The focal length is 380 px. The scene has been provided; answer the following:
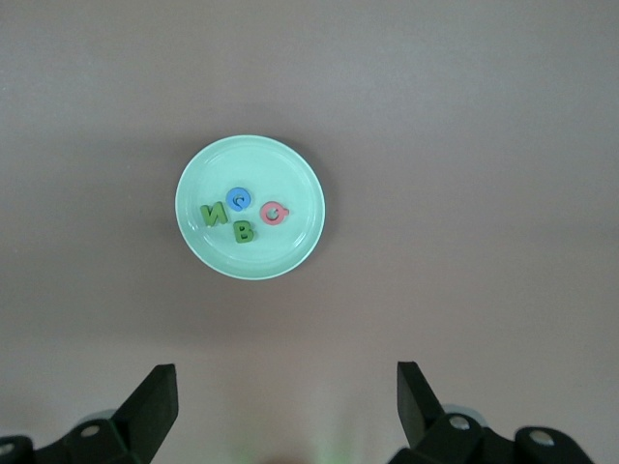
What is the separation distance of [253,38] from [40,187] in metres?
0.359

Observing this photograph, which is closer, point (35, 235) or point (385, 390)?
point (35, 235)

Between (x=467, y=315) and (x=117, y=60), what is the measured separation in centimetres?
60.0

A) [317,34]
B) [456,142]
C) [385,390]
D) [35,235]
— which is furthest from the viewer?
[385,390]

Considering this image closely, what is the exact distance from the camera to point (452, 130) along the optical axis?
48.6 centimetres

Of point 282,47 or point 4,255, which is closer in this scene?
point 282,47

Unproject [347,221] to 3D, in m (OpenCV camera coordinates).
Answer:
(0.050, -0.016, 0.526)

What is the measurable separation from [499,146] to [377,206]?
0.582 feet

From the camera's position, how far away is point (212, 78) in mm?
471

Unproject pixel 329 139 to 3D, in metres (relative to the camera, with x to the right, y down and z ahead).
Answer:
(0.023, -0.124, 0.493)

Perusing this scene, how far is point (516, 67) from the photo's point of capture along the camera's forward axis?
463mm

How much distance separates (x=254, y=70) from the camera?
46.8 centimetres

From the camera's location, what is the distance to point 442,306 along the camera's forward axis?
56.5 centimetres

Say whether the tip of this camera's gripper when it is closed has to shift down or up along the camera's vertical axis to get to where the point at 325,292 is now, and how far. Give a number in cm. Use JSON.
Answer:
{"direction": "down", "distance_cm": 2.8}

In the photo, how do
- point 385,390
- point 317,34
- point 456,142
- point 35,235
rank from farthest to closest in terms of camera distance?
1. point 385,390
2. point 35,235
3. point 456,142
4. point 317,34

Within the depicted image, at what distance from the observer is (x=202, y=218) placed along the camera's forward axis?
0.520 metres

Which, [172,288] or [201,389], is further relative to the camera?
[201,389]

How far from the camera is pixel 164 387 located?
0.136 meters

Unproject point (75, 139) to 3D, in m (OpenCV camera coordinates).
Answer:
(-0.315, -0.126, 0.496)

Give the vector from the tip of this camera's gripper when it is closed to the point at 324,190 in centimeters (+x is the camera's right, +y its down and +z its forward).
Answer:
(2.8, -11.8, 35.0)

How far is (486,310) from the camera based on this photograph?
56.6 cm

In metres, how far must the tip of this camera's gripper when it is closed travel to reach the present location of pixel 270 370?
0.473

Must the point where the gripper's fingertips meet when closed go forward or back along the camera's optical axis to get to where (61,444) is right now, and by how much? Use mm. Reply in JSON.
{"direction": "back", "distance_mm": 62}

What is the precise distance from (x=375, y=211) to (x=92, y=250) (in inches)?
16.33

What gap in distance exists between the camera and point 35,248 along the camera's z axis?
545mm

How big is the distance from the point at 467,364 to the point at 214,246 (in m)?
0.437

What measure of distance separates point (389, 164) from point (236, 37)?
0.250 m
